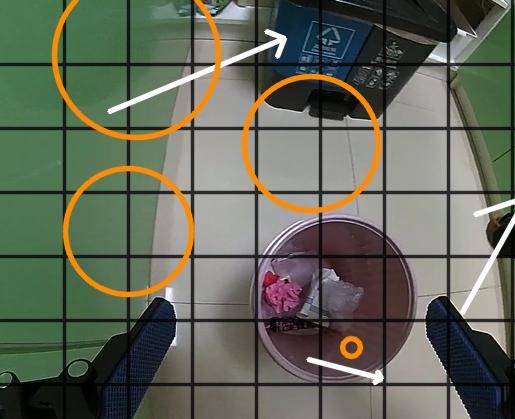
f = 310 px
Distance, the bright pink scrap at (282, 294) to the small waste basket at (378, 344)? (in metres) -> about 0.173m
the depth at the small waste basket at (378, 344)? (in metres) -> about 0.369m
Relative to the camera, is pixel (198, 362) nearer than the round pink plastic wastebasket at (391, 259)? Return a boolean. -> false
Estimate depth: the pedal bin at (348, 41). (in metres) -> about 0.558m
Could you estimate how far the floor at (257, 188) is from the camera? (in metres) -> about 0.713m
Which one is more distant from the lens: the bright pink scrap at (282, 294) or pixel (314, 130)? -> pixel (314, 130)
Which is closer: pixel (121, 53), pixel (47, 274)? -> pixel (47, 274)
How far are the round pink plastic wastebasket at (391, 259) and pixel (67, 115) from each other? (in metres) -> about 0.404m
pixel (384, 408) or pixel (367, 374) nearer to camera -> pixel (367, 374)
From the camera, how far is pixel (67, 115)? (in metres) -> about 0.218m
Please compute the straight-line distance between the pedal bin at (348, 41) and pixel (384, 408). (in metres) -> about 0.808m
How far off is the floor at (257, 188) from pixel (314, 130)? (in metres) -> about 0.230m
